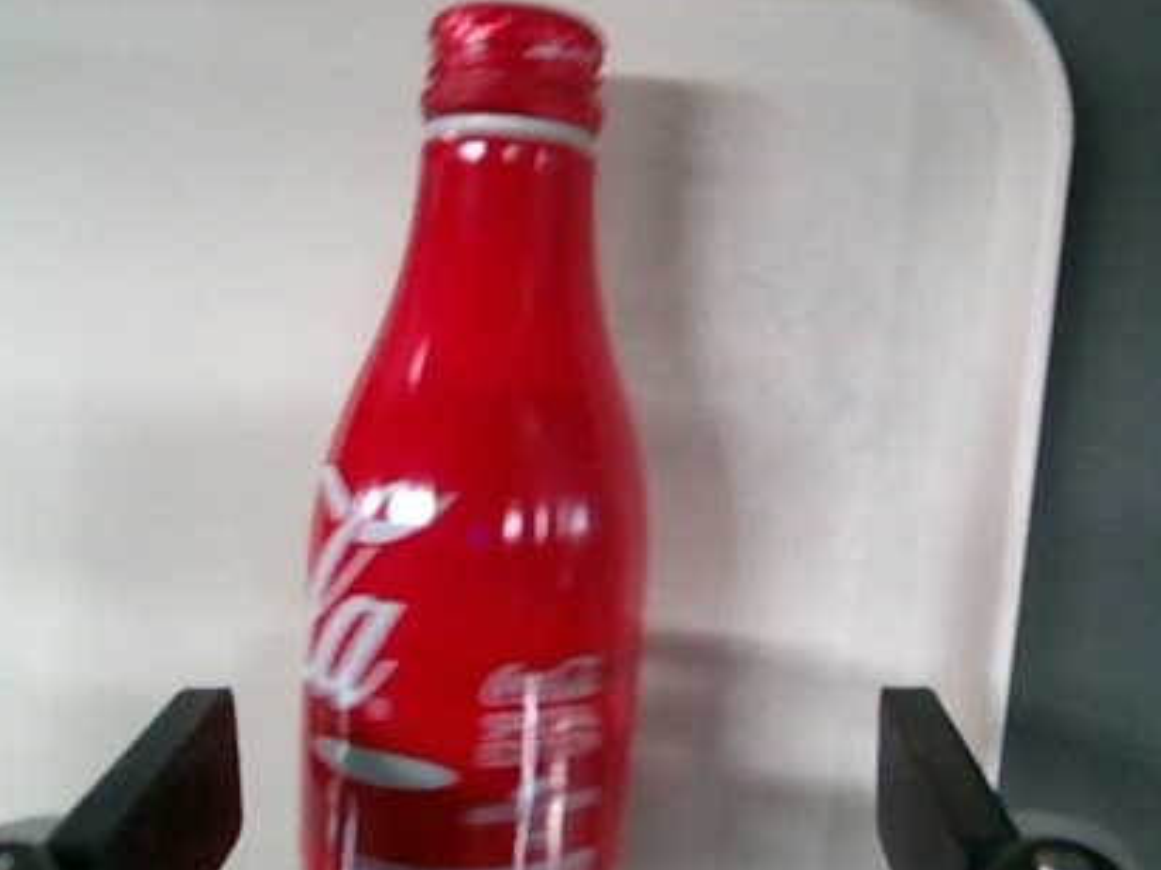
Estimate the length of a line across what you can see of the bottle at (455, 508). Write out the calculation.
Actual size ≈ 4.9 cm
Edge pixels: (316, 502), (644, 517)
Size in pixels = sqrt((644 - 316)^2 + (517 - 502)^2) = 328 px
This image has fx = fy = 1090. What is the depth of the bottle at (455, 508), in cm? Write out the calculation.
Depth = focal length * actual size / size in pixels = 1090 * 4.9 / 328 = 16.3 cm
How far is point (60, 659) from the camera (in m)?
0.218
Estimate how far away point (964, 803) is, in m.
0.109
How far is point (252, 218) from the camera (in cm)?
21.2
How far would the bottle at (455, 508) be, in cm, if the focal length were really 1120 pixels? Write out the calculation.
Depth = focal length * actual size / size in pixels = 1120 * 4.9 / 328 = 16.7 cm
